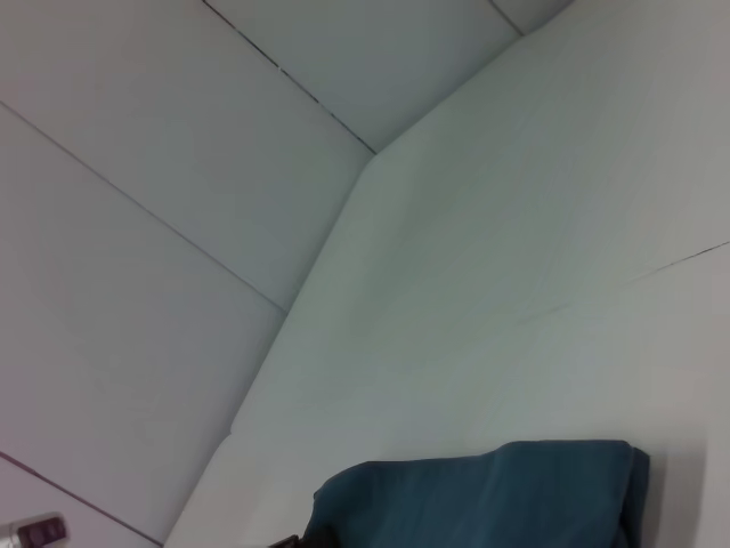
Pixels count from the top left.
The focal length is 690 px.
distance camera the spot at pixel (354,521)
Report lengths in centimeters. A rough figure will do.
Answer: 52 cm
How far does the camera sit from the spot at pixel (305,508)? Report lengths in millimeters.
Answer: 628 mm
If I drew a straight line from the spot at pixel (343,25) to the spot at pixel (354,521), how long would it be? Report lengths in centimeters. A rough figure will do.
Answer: 80 cm
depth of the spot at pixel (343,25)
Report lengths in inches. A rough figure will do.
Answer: 42 in
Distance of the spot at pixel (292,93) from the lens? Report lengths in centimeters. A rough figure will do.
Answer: 120 cm
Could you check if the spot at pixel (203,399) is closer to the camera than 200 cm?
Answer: yes
